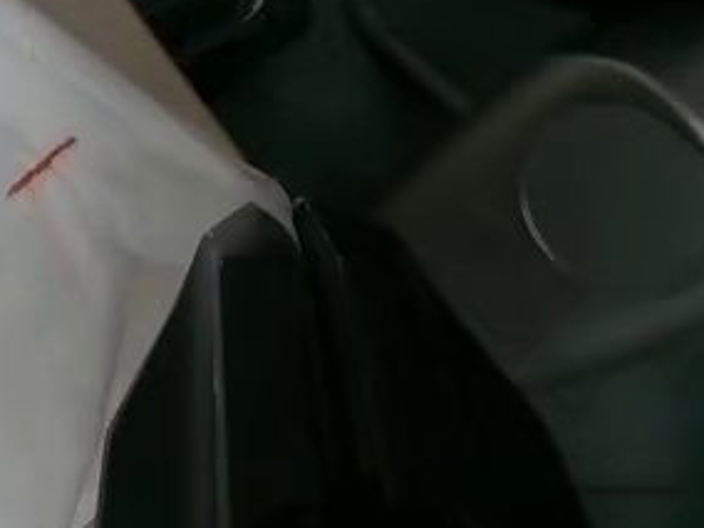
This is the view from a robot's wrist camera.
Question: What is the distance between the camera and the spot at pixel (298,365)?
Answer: 72 millimeters

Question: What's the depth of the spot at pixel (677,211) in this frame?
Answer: 297 millimeters

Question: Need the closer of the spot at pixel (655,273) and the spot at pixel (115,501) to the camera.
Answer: the spot at pixel (115,501)

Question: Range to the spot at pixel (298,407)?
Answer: 69 millimeters

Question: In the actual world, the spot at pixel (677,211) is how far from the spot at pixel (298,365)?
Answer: 246 millimeters

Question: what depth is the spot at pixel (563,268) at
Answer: 306 millimeters

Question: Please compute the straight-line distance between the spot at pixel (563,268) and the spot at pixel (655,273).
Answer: 25 millimeters

